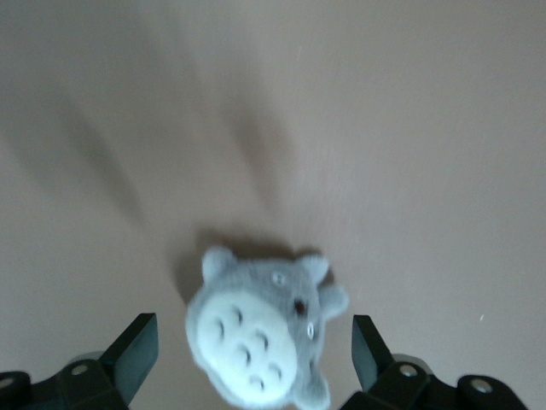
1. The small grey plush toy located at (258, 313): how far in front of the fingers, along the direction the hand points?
approximately 2.8 centimeters
